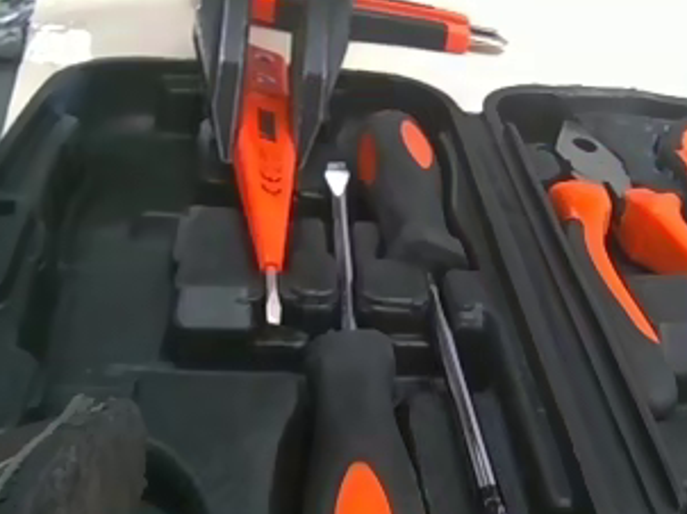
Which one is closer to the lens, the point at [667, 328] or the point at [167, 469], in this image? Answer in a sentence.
The point at [167, 469] is nearer.

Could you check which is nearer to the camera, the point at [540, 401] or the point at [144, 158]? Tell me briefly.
The point at [540, 401], I think.

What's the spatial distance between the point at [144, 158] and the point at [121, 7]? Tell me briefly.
Best guess: 17.1cm.

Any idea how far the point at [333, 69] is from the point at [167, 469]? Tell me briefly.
Somewhere around 14.1cm.

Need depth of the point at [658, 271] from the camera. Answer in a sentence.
I'd say 27.6cm.

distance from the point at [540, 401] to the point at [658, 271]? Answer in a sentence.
I'd say 8.9cm.

